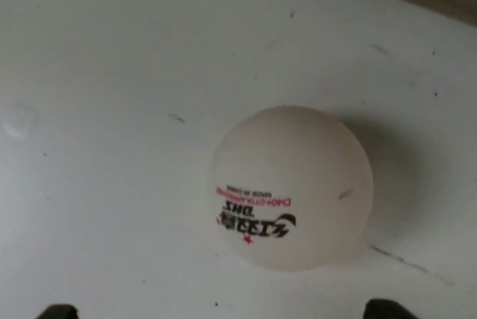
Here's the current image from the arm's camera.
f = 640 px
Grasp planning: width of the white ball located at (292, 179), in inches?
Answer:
1.5 inches
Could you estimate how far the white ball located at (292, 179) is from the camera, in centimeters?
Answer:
14.1 centimeters
